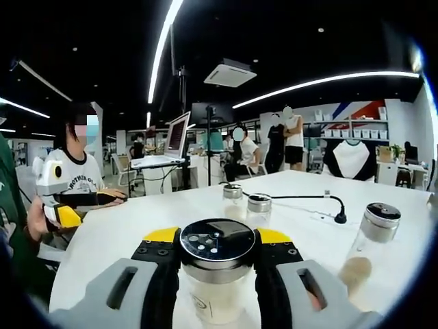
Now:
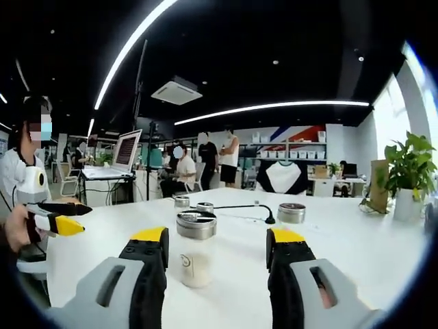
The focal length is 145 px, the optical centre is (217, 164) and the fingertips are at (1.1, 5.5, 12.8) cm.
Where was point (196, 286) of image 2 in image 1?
[217, 323]
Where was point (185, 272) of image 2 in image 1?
[203, 313]
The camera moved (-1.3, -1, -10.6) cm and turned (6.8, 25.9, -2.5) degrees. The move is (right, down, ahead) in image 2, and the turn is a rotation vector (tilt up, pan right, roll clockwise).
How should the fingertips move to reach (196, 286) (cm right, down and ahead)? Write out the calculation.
In image 1: (217, 323)
Lens distortion: too large to triangulate
Estimated depth ≈ 15.8 cm
Right of the camera ≈ -3.1 cm
Down from the camera ≈ 18.0 cm
Offset = (right, down, depth) - fingertips = (-3.1, 18.0, 15.8) - (1.1, 5.5, 12.8) = (-4.2, 12.5, 3.0) cm
Would closing now pinch that exact spot? no
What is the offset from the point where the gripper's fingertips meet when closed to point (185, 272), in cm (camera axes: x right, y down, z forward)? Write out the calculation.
In image 1: (203, 313)
Lens distortion: too large to triangulate
Estimated depth ≈ 16.1 cm
Right of the camera ≈ -4.5 cm
Down from the camera ≈ 15.3 cm
Offset = (right, down, depth) - fingertips = (-4.5, 15.3, 16.1) - (1.1, 5.5, 12.8) = (-5.6, 9.8, 3.3) cm
Would closing now pinch that exact spot? no
